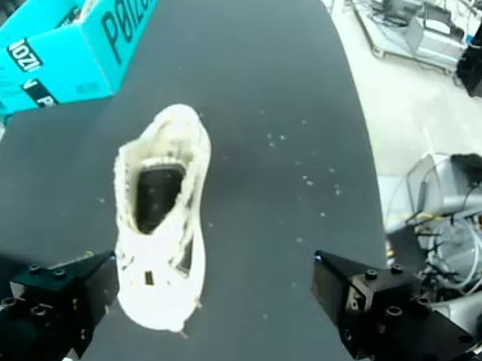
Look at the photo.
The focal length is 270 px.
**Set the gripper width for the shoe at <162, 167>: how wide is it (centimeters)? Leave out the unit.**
8.1

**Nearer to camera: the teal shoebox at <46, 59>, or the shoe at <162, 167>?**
shoe

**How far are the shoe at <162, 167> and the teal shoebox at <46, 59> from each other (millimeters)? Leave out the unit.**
287

